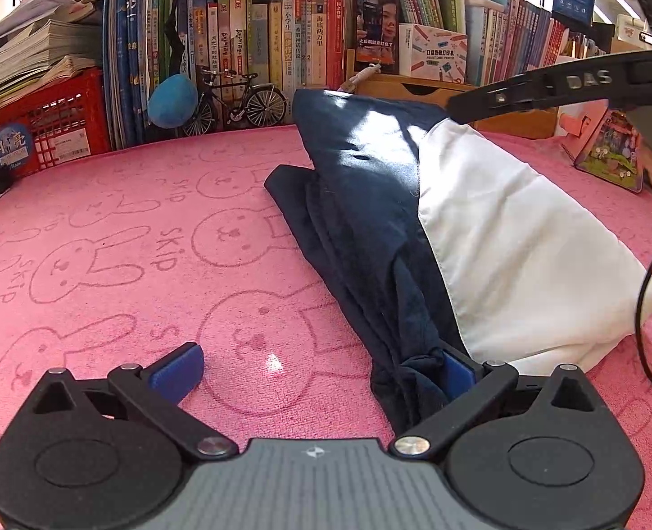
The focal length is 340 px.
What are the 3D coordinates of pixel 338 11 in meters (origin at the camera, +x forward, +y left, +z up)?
(0.395, -0.022, 0.372)

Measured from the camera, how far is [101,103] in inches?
14.08

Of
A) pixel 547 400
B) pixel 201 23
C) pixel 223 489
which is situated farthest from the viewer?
pixel 201 23

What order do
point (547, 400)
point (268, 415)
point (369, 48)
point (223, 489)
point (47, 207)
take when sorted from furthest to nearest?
1. point (369, 48)
2. point (47, 207)
3. point (268, 415)
4. point (547, 400)
5. point (223, 489)

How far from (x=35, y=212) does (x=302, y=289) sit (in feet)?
1.073

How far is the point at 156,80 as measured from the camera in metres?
0.384

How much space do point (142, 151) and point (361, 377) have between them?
0.425m

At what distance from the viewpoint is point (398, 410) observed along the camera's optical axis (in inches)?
5.16

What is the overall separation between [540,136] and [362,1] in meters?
0.461

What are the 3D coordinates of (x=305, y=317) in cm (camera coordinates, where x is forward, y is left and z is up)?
(17.9, 1.1, -2.8)

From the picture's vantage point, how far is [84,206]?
0.276m

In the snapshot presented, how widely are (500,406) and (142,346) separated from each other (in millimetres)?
163

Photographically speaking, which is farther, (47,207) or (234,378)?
(47,207)

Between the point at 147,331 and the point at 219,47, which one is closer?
the point at 147,331

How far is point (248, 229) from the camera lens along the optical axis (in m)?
0.246

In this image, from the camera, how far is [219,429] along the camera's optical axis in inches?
4.91

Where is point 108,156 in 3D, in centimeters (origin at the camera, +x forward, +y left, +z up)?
(39.2, 31.0, 15.7)

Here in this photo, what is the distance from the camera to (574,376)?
0.073 m

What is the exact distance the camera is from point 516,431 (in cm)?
5.4

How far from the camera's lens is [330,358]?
158 millimetres

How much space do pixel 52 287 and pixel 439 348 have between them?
247mm

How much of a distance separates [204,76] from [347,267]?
0.424 m

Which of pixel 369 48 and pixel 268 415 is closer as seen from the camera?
pixel 268 415
